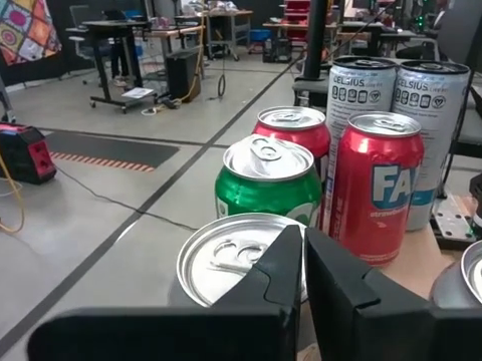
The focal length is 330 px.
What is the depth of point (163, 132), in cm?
320.0
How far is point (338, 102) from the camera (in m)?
0.28
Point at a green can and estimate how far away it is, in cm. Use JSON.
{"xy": [270, 181], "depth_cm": 16.7}
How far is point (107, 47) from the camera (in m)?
3.74
